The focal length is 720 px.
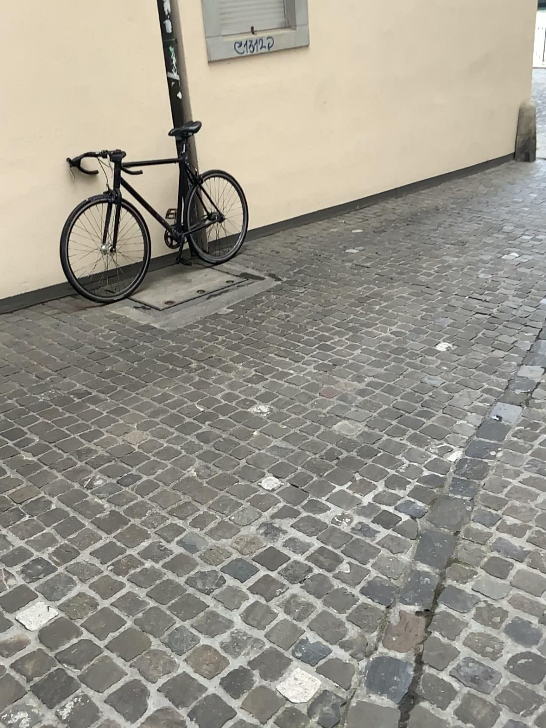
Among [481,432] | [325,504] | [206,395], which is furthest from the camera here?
[206,395]

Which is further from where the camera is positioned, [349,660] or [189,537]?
[189,537]

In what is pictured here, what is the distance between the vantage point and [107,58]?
451cm

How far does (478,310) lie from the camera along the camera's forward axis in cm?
427

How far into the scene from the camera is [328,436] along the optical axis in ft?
9.93

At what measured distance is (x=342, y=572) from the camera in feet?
7.39

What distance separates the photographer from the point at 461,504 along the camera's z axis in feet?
8.35

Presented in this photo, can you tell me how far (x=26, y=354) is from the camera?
3.87 metres

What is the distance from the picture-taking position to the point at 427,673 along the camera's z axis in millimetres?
1886

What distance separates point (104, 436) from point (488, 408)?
5.46 feet

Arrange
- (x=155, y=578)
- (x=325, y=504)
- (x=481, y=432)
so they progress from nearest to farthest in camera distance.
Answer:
(x=155, y=578) < (x=325, y=504) < (x=481, y=432)

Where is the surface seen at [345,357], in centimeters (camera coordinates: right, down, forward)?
(38, -3, 373)

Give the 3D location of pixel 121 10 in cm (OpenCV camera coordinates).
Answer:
(-96, -223, 448)

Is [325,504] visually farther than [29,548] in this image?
Yes

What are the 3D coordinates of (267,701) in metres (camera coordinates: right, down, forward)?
(-0.01, 0.83, 1.83)

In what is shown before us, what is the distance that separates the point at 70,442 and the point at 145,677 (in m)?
1.31

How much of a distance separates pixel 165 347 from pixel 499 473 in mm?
1941

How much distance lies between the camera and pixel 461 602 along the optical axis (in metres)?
2.11

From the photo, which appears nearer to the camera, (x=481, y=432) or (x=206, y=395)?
(x=481, y=432)

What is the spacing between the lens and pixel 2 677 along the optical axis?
75.8 inches

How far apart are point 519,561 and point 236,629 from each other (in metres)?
0.89

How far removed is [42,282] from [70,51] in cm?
142

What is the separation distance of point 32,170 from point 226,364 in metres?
1.79
